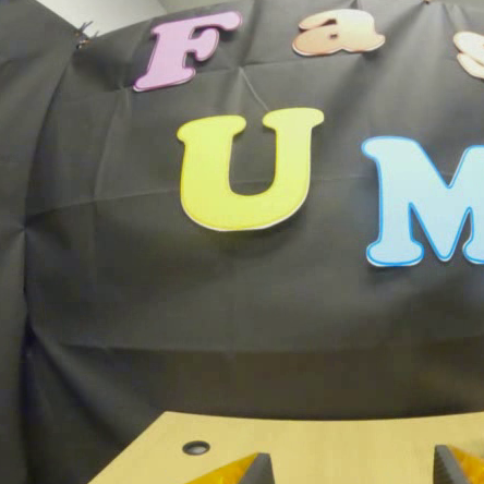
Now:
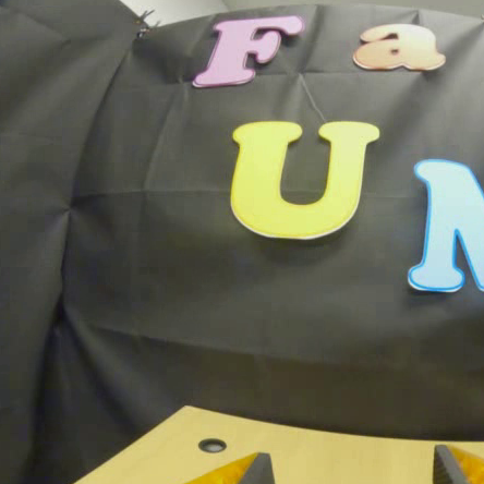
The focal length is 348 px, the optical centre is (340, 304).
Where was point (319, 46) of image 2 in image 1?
[258, 38]
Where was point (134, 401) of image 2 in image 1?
[114, 414]
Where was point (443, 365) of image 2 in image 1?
[414, 341]
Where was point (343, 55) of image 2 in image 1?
[283, 44]
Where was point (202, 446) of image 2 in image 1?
[186, 449]
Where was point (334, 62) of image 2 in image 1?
[273, 53]
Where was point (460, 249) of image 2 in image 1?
[416, 221]
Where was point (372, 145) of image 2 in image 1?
[317, 129]
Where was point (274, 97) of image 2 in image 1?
[216, 93]
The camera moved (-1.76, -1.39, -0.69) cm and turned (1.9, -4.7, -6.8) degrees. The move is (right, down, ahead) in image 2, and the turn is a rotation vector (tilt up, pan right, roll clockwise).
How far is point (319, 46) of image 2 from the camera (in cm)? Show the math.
Match in image 1: (258, 38)
Lens distortion: too large to triangulate
Depth by eye ≈ 71.0 cm
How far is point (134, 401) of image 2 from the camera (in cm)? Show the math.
Match in image 1: (114, 414)
Lens distortion: too large to triangulate
Depth by eye ≈ 83.4 cm
